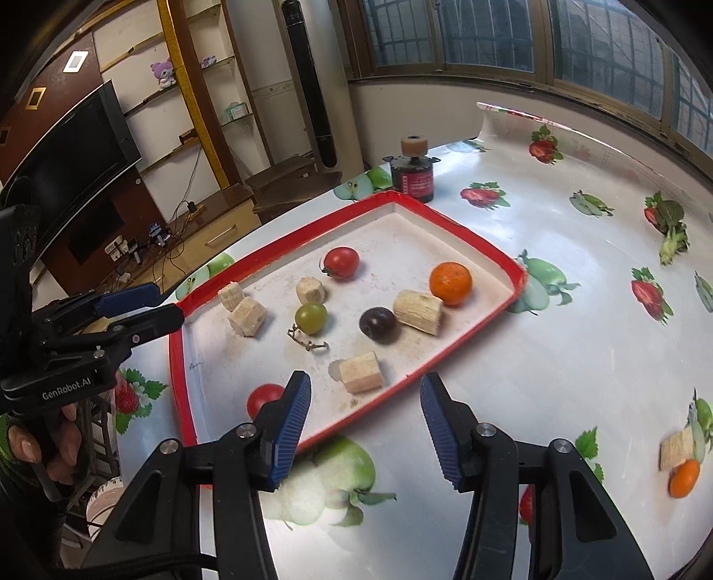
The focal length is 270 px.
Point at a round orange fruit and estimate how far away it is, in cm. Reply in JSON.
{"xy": [451, 280], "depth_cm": 20.8}
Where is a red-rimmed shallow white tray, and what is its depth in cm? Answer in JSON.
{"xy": [399, 238], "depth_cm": 29.6}
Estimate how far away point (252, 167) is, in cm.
177.8
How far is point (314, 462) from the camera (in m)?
0.164
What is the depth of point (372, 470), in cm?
15.5
